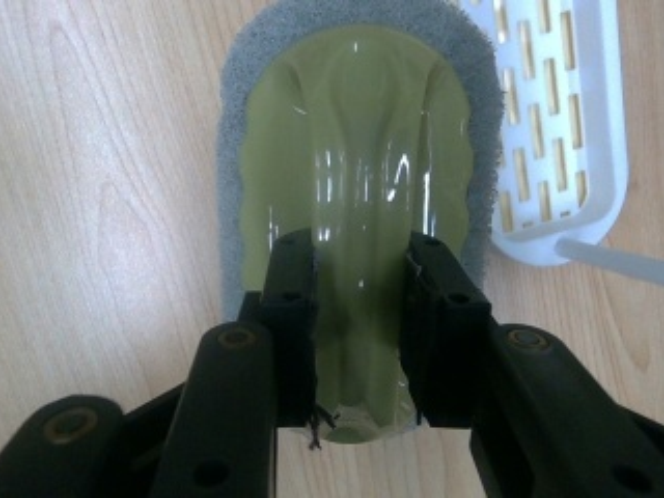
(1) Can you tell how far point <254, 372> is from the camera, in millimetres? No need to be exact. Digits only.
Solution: 63
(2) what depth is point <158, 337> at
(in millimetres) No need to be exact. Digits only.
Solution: 187
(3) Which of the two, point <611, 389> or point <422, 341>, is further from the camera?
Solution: point <611, 389>
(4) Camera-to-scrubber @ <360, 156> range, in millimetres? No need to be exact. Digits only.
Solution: 92
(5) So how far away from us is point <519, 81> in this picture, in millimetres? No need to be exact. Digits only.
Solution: 182
